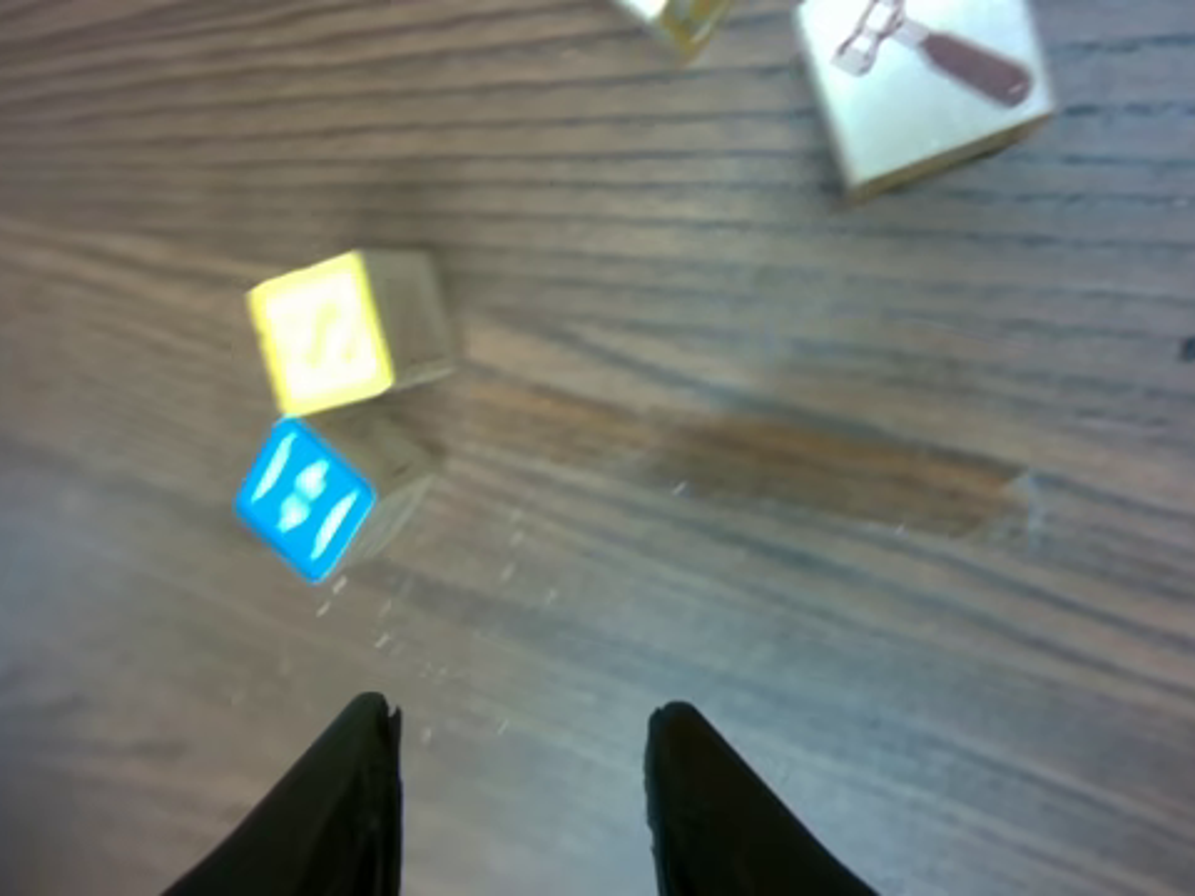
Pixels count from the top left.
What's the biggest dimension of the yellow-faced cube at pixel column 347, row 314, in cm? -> about 4.2 centimetres
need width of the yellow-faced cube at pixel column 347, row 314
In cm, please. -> about 3.0 centimetres
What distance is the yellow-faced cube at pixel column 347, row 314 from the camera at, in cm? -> about 17.3 centimetres
